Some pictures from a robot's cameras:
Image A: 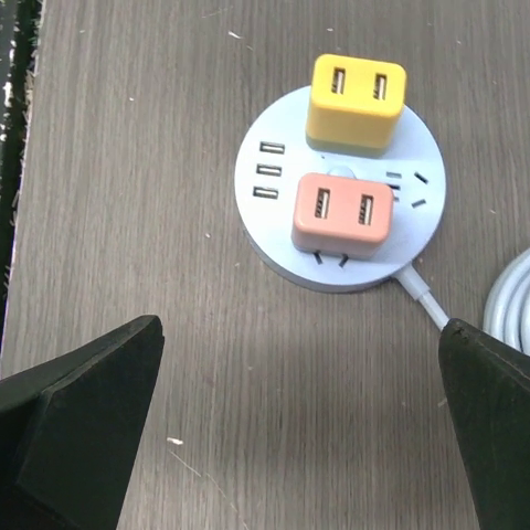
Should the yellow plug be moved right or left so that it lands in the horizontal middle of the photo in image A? left
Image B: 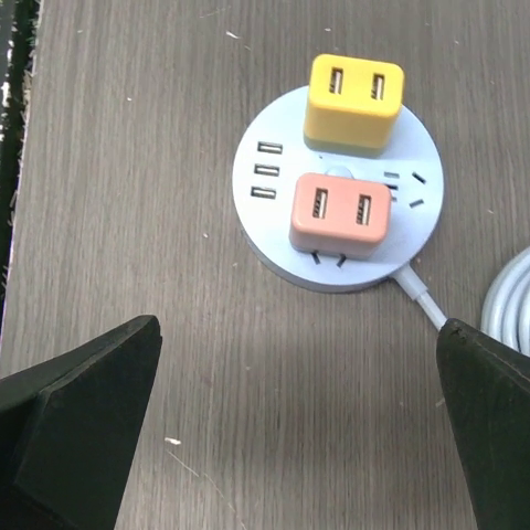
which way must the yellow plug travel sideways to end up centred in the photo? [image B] left
